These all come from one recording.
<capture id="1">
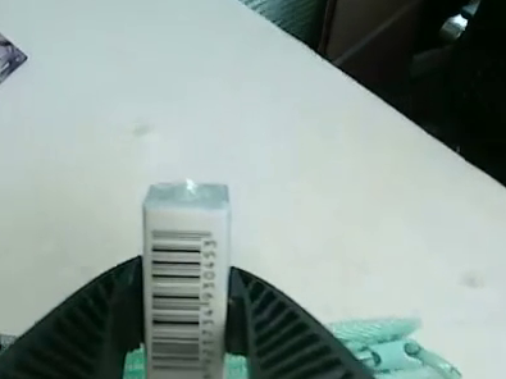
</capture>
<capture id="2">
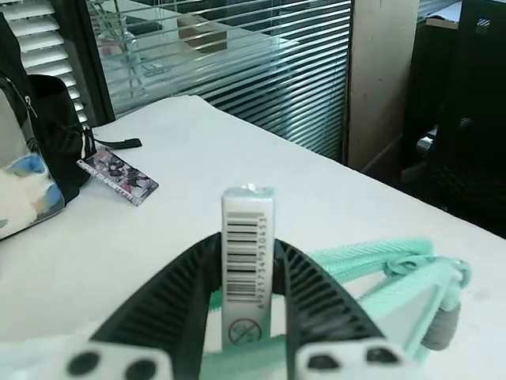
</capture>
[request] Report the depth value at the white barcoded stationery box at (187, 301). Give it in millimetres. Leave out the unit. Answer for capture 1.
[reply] 124
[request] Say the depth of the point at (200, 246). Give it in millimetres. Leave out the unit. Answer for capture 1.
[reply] 120
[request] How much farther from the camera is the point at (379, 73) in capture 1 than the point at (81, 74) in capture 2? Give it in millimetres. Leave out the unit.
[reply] 774
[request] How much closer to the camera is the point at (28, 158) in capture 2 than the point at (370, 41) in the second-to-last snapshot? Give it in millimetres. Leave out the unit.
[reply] 837
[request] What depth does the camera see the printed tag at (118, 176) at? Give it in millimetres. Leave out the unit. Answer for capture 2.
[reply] 472
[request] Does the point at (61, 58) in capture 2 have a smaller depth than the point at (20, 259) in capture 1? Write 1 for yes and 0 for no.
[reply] 0
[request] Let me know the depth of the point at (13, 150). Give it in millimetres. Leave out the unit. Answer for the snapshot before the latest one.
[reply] 426
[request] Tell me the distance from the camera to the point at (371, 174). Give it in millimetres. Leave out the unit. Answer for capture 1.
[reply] 472
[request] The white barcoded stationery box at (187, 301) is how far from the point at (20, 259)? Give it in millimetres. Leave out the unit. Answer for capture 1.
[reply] 287
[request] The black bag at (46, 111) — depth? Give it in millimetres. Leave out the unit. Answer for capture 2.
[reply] 415
